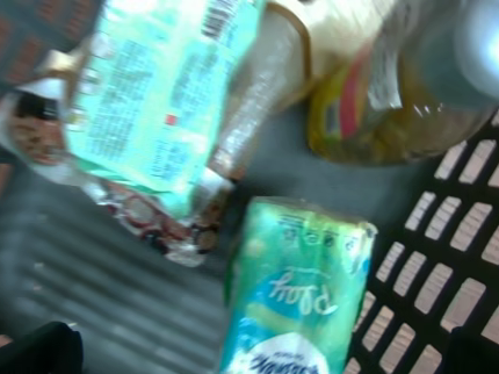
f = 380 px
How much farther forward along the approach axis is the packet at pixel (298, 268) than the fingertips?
Approx. 5.0 cm.

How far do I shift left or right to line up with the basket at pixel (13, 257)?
It's 16.3 cm to the left.

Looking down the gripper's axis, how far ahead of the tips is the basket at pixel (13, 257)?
13.9 cm from the fingertips.

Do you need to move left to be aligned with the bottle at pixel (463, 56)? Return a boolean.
False

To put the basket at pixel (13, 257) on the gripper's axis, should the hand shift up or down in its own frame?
You'd move down.

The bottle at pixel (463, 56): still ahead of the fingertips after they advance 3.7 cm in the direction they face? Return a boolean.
False

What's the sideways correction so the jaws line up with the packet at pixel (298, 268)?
Should be 1.7 cm to the right.

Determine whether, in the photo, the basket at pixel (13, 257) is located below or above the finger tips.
The basket at pixel (13, 257) appears above the finger tips in the photo.

